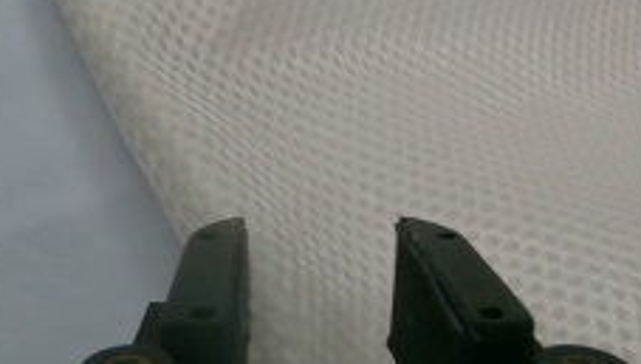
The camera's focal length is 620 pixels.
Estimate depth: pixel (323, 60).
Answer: Its depth is about 0.187 m.
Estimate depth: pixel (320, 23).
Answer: Its depth is about 0.190 m.
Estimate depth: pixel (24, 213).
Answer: Its depth is about 0.135 m.
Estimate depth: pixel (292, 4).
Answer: Its depth is about 0.188 m.
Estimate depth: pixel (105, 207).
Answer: Its depth is about 0.141 m.
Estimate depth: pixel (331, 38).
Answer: Its depth is about 0.190 m.
